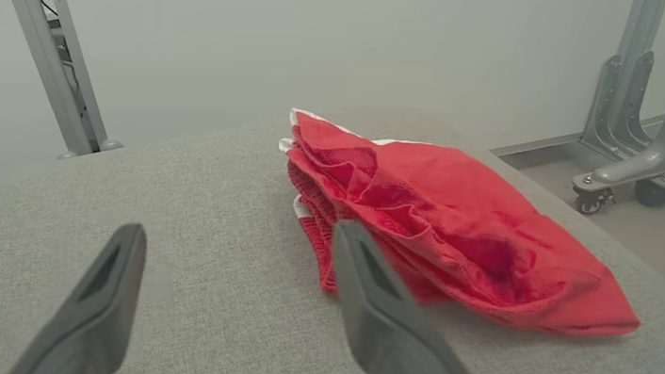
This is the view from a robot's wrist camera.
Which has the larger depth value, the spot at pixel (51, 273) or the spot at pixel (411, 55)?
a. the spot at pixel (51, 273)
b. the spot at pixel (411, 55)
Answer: b. the spot at pixel (411, 55)
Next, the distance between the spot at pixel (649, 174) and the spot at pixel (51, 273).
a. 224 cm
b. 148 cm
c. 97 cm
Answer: c. 97 cm
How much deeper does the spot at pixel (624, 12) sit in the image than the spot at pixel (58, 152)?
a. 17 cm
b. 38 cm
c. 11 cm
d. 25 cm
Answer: d. 25 cm
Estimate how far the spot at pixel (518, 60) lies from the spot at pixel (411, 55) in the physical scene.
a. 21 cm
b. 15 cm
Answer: a. 21 cm
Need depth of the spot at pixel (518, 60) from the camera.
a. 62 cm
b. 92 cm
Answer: b. 92 cm
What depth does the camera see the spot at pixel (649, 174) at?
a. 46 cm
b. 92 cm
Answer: b. 92 cm
